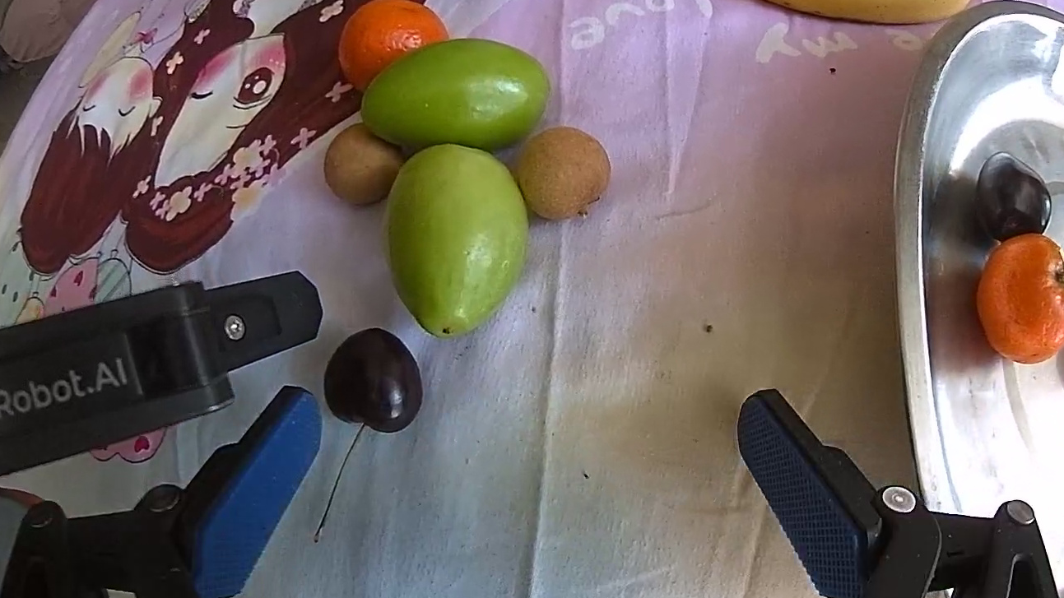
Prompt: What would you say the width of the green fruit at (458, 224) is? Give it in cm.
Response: 3.5 cm

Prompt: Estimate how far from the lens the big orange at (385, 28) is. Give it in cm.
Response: The camera is 15.4 cm from the big orange at (385, 28).

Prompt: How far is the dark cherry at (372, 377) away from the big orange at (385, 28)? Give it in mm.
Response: Just about 112 mm.

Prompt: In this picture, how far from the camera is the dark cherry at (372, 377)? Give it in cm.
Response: It's roughly 12.2 cm from the lens.

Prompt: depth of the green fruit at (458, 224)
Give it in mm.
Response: 119 mm.

